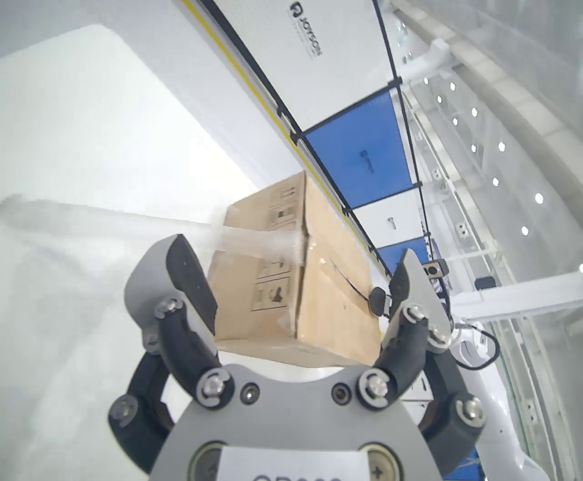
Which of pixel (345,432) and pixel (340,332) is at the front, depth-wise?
Comparing pixel (345,432) and pixel (340,332), the smaller distance from the camera belongs to pixel (345,432).
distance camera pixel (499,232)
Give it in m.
In camera coordinates, pixel (499,232) has a depth of 5.21m.
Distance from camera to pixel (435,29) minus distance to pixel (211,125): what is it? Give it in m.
Behind pixel (211,125), at a greater camera distance, sits pixel (435,29), by 3.43m.
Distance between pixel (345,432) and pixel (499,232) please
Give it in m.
Pixel (499,232) lies at a distance from pixel (345,432) of about 7.28m.
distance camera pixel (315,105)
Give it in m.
Pixel (315,105) appears at a camera distance of 2.10m.
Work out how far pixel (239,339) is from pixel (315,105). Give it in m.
The vector from pixel (239,339) to pixel (315,105) has a length of 2.37m.
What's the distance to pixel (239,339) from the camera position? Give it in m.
The distance between the lens and pixel (239,339) is 0.24m.
